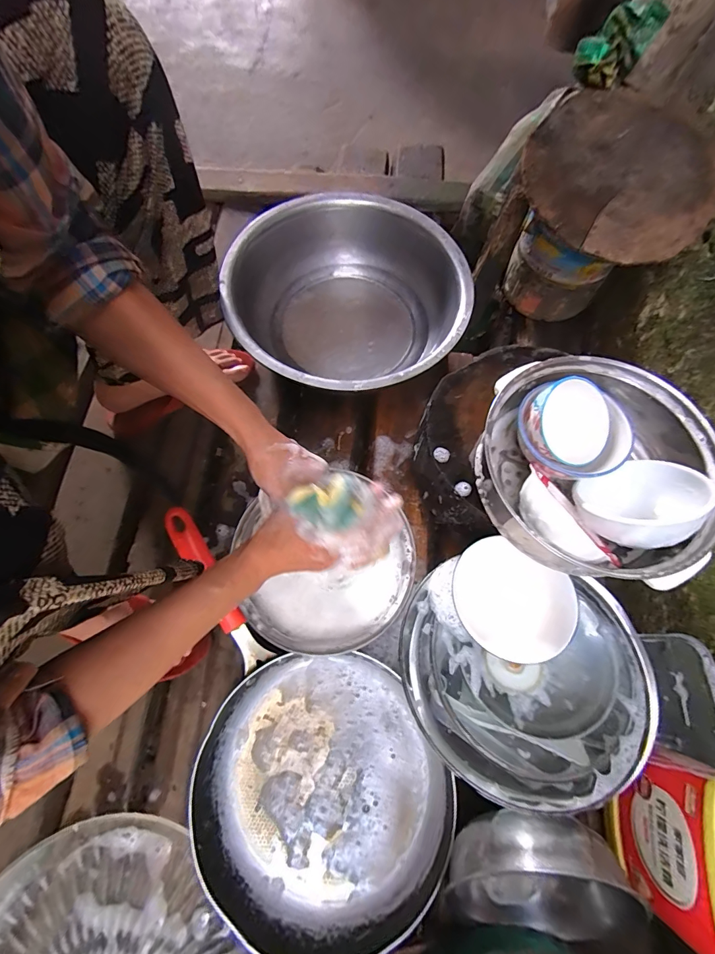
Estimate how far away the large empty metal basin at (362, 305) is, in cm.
64.4
